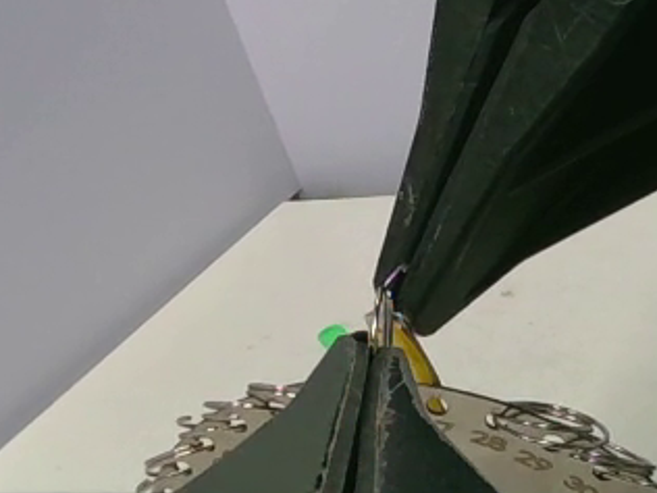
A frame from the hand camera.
- far object pixel (163, 204) vs pixel (119, 412): pixel (163, 204)
- which nearer pixel (329, 163) vs pixel (339, 348): pixel (339, 348)
- pixel (485, 308) observed depth (cm): 64.7
- pixel (117, 431) camera distance (cm): 68.5
- pixel (200, 267) depth from viewpoint (cm): 93.1
- d(pixel (117, 431), pixel (119, 412)) (cm): 2.8
